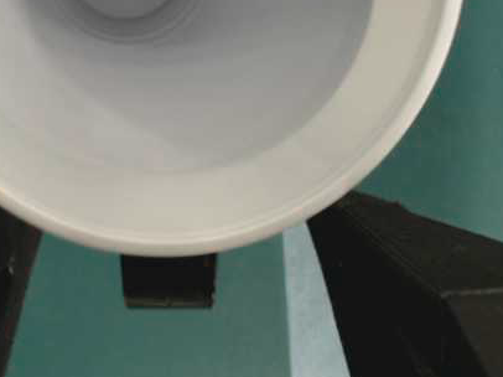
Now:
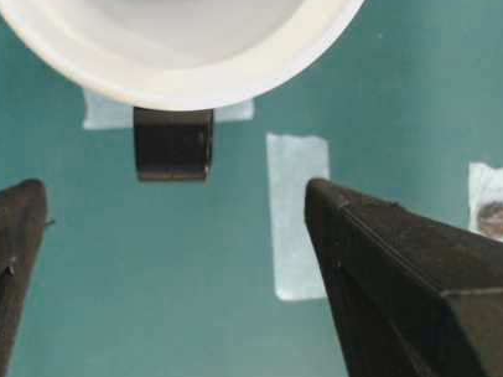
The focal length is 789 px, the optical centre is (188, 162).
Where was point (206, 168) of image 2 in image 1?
[212, 295]
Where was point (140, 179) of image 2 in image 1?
[130, 306]
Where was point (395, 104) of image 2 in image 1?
[434, 168]
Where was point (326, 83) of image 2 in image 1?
hidden
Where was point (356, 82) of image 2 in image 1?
hidden
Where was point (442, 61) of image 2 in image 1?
[490, 117]
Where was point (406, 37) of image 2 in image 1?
[448, 89]
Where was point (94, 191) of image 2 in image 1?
[80, 270]
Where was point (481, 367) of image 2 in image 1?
on the gripper
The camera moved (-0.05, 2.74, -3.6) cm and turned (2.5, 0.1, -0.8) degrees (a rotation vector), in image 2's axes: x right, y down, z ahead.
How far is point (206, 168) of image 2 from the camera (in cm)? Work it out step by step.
In image 1: (212, 295)
Lens distortion: small
Without the rotation = (212, 295) rotated by (-2.5, -0.1, 0.8) degrees = (209, 331)
Disparity in y = 331 - 168 = 163 px
Pixels from centre = 331 - 162 = 169 px
Depth = (focal length * move down - pixels from centre * move ahead) / disparity = (789 * 2.74 - 169 * (-3.6)) / 163 = (2161.86 - (-608.4)) / 163 = 2770.26 / 163 = 17.0 cm
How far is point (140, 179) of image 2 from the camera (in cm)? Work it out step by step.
In image 1: (130, 306)
Lens distortion: small
Without the rotation = (130, 306) rotated by (-2.5, -0.1, 0.8) degrees = (126, 341)
Disparity in y = 341 - 179 = 162 px
Pixels from centre = 341 - 162 = 179 px
Depth = (focal length * move down - pixels from centre * move ahead) / disparity = (789 * 2.74 - 179 * (-3.6)) / 162 = (2161.86 - (-644.4)) / 162 = 2806.26 / 162 = 17.3 cm
